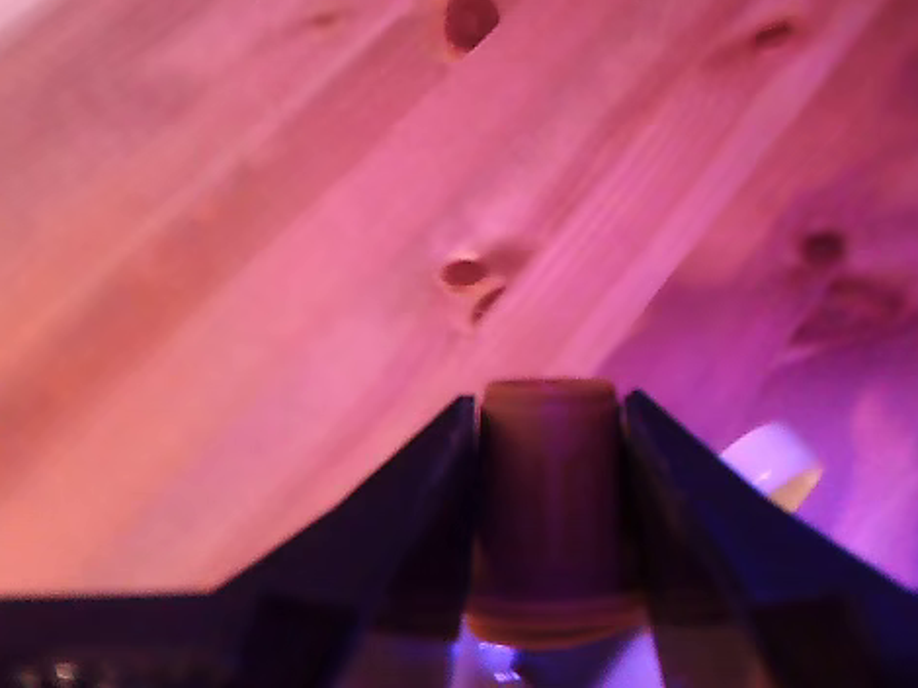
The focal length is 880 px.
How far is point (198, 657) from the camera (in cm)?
5.6
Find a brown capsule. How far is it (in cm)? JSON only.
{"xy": [549, 501], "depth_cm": 11.2}
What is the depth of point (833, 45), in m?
0.363
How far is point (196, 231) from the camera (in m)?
0.364
